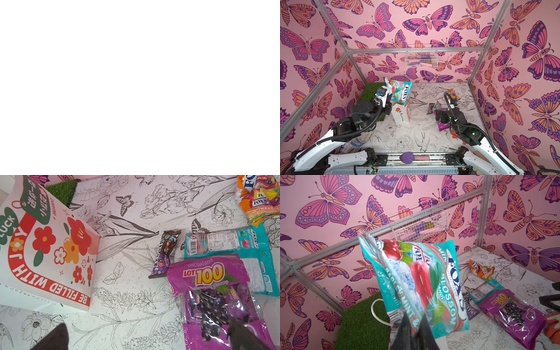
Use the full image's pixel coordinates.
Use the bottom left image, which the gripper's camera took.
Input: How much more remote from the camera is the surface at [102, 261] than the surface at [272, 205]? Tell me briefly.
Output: Depth difference is 164 millimetres.
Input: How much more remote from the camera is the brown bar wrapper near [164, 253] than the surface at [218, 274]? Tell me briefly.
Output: Depth difference is 123 millimetres.
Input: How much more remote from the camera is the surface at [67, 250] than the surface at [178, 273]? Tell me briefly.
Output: Depth difference is 57 millimetres.
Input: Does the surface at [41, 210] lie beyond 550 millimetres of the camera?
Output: no
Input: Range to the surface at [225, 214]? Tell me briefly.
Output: 387 millimetres, roughly.
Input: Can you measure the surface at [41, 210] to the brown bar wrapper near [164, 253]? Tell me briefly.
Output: Around 259 millimetres, point to point.
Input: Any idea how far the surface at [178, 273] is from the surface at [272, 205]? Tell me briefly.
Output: Approximately 239 millimetres.
